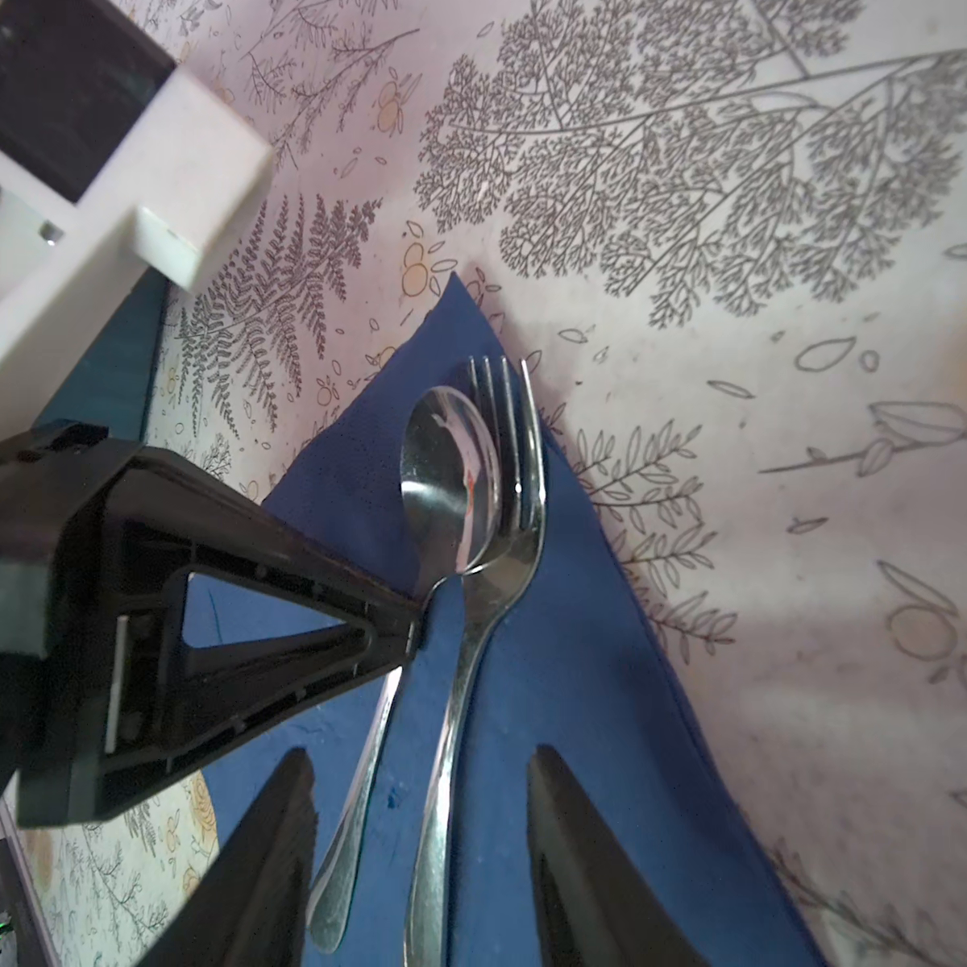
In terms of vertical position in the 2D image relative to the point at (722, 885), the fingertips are further up.
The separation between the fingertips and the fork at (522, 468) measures 0.066 m.
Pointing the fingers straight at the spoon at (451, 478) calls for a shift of 0.010 m right and 0.025 m up.
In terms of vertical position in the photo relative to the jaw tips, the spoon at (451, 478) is further up.
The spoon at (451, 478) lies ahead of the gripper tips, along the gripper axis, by 0.060 m.
